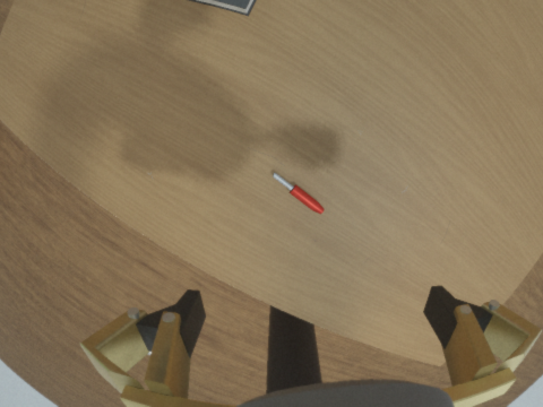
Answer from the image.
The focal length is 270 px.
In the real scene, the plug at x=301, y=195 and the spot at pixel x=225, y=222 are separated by 2.6 in, point to point.
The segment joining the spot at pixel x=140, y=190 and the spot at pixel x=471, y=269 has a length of 13.0 in.
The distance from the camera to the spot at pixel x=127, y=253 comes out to 44.3 in.
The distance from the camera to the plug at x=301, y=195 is 7.7 in.
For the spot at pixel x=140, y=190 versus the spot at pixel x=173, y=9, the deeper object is the spot at pixel x=140, y=190.
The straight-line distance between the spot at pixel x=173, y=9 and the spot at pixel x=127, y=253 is 47.1 in.
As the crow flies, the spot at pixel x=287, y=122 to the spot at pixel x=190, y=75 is 3.2 in.
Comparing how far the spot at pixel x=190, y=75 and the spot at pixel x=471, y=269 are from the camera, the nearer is the spot at pixel x=190, y=75.
